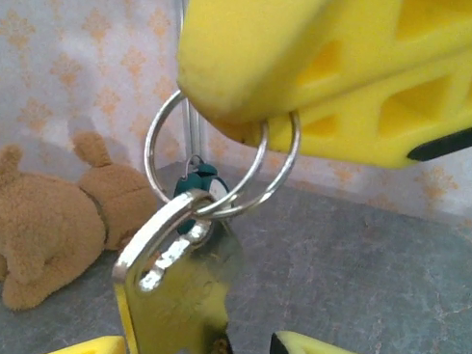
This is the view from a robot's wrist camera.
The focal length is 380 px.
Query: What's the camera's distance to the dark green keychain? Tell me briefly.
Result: Somewhere near 20.3 inches.
